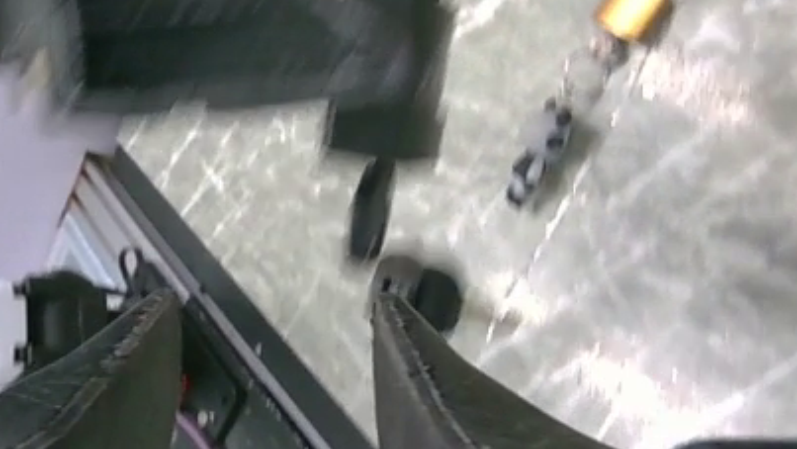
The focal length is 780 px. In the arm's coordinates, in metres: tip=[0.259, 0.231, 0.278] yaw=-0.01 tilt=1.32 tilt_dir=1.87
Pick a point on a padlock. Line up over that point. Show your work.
Padlock: pixel (633, 8)
Where the gripper would land: (794, 386)
Offset right in the image ≈ -0.035 m
Offset up in the image ≈ 0.183 m
Image right, in the arm's axes = (cos(yaw), sin(yaw)) = (cos(-0.01), sin(-0.01)) = (1.000, -0.010)
Image up, in the arm's axes = (-sin(yaw), cos(yaw)) = (0.010, 1.000)
Move = offset right * image right + offset up * image up = -0.035 * (1.000, -0.010) + 0.183 * (0.010, 1.000) = (-0.033, 0.183) m
Goal = tip + move = (0.259, 0.231) + (-0.033, 0.183) = (0.226, 0.414) m
Length of the move = sqrt((-0.033)^2 + 0.183^2) = 0.186 m
Lined up before the move (within 0.02 m)? 0.186 >= 0.02, so no
